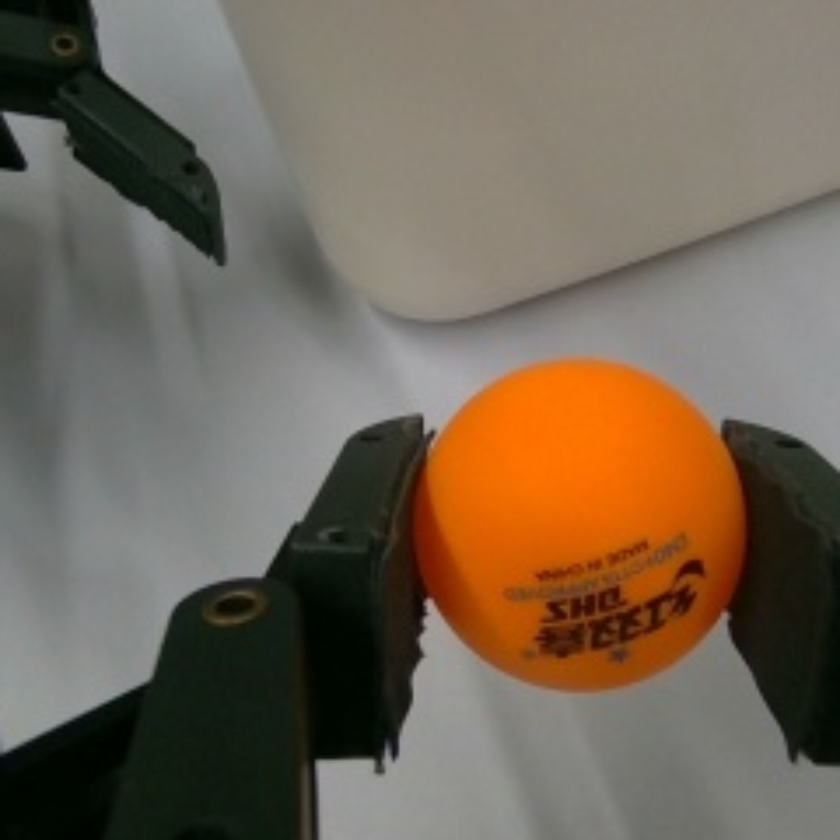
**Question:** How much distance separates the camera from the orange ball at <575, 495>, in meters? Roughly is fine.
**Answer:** Close to 0.07 m.

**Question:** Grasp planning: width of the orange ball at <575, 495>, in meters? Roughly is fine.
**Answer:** Probably around 0.03 m.

